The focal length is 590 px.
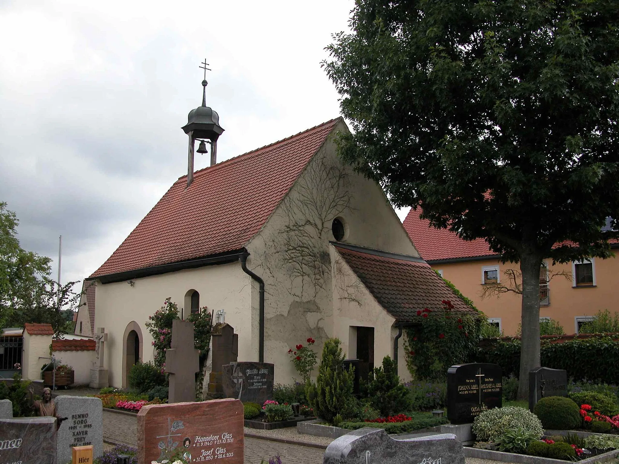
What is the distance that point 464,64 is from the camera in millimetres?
14234

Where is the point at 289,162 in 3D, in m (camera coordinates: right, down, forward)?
(-0.64, -2.23, 18.94)

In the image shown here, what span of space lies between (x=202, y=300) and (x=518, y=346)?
9977 mm

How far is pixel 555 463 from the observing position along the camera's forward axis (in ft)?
29.3

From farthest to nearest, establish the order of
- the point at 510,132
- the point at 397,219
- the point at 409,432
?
1. the point at 397,219
2. the point at 510,132
3. the point at 409,432

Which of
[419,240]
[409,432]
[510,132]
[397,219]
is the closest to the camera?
[409,432]

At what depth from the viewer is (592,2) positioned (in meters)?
12.8

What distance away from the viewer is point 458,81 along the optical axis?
1389 cm

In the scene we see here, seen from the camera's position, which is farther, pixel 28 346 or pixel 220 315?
pixel 28 346

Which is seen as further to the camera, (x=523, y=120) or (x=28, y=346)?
(x=28, y=346)

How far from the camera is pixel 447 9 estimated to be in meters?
14.0

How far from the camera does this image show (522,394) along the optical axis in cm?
1520

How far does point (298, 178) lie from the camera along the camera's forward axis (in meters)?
17.6

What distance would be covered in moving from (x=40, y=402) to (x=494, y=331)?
1761 centimetres

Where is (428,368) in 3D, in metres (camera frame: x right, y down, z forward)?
(3.44, 3.93, 16.92)

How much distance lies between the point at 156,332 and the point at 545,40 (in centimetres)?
1337

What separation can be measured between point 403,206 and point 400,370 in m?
4.66

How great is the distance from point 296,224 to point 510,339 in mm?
8498

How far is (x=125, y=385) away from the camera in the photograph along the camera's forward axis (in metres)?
20.6

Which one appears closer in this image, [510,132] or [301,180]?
[510,132]

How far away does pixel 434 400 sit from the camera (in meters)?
14.5

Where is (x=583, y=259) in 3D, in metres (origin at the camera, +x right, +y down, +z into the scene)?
(7.70, 0.78, 16.47)

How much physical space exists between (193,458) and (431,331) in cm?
1080
